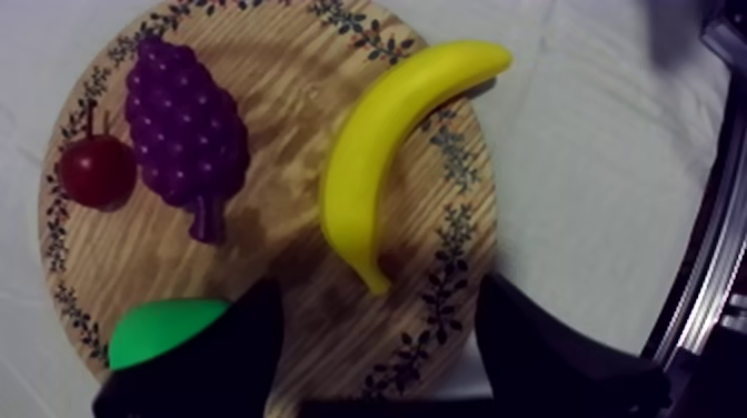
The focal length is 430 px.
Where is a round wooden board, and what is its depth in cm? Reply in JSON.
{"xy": [278, 239], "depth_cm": 26.2}
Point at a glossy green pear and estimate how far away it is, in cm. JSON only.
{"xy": [162, 331], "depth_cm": 21.2}
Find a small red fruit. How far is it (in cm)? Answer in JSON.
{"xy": [95, 172], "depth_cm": 23.2}
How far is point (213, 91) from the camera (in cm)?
23.1
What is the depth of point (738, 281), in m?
0.243
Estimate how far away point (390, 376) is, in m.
0.247
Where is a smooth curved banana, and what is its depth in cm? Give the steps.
Pixel: (378, 156)
Endpoints: (339, 255), (455, 42)
Size in the image = √((455 - 339)² + (255 - 42)²) = 243 px
Real size ≈ 13.4 cm
Depth = focal length × real size / size in the image = 430 × 13.4 / 243 = 23.7 cm
